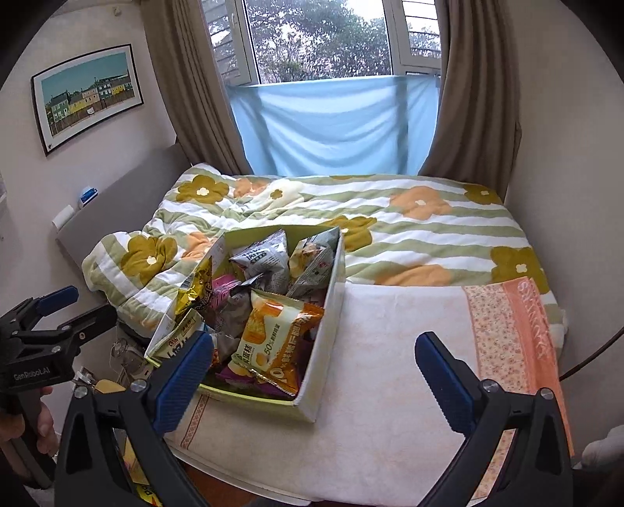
closer to viewer the surface at (x=255, y=214) vs the bed seen at (x=448, y=243) = the bed seen at (x=448, y=243)
nearest pick (the surface at (x=335, y=245), the surface at (x=333, y=163)) = the surface at (x=335, y=245)
farther from camera (the surface at (x=405, y=385) vs the surface at (x=118, y=231)) = the surface at (x=118, y=231)
distance camera to the surface at (x=349, y=352) = 37.2 centimetres
sensor-to-surface at (x=387, y=77) distance = 102.1 centimetres
